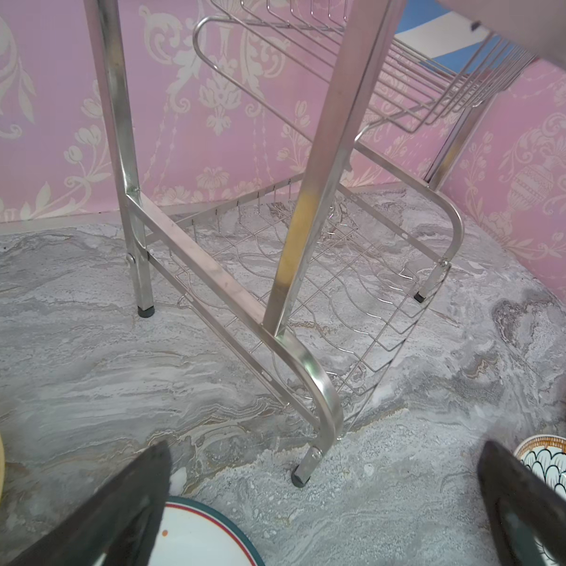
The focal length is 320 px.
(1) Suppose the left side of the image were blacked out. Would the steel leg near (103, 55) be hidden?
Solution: yes
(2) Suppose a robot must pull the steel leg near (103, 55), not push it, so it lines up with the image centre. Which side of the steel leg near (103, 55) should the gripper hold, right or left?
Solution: right
